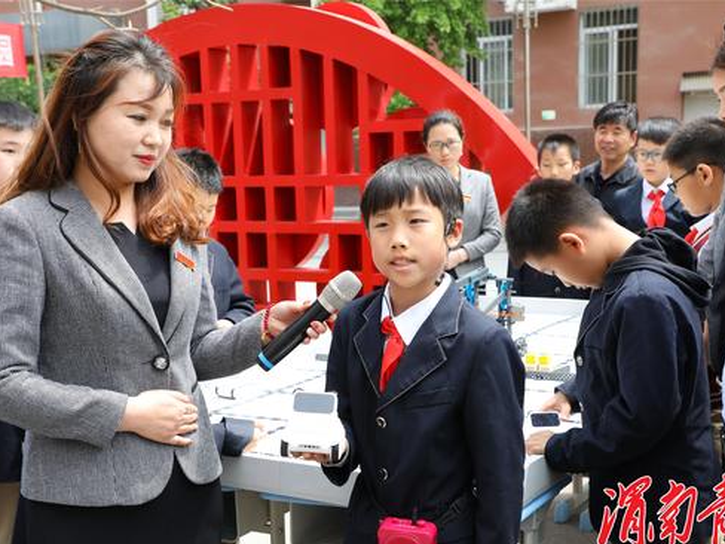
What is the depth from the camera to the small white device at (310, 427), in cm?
178.5
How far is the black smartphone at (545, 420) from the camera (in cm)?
254.3
